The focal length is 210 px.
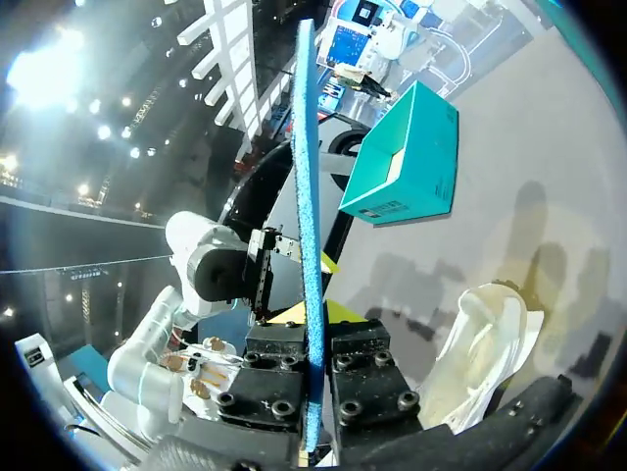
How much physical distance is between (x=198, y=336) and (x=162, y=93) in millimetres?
4509

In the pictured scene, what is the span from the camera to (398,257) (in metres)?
0.482

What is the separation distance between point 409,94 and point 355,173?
0.340 metres

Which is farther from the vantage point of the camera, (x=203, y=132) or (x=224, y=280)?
(x=203, y=132)

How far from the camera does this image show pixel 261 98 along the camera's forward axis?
17.692 ft

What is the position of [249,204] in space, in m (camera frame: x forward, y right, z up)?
(2.575, -0.887, 0.282)

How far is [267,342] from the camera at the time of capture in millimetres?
71

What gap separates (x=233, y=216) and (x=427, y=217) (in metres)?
2.492

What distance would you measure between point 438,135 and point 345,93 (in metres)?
6.621

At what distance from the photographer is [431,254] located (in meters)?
0.367

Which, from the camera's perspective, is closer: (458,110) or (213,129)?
(458,110)

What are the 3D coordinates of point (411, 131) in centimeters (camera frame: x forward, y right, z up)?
(34.2, 18.1, 18.1)

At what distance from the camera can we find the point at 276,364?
0.213 feet

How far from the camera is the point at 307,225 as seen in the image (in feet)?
0.233

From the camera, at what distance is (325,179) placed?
2.723 m

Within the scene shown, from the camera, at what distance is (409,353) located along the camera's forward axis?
295mm

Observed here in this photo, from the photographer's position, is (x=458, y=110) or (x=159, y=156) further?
(x=159, y=156)

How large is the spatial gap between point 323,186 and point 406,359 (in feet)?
8.331

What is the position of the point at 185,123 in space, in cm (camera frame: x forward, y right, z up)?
(371.1, -310.5, 241.8)

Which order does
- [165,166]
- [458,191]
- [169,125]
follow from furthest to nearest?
[165,166], [169,125], [458,191]

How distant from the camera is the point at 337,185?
108.81 inches

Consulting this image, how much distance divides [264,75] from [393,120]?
6.421 m

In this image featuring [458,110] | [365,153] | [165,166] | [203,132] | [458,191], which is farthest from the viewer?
[203,132]
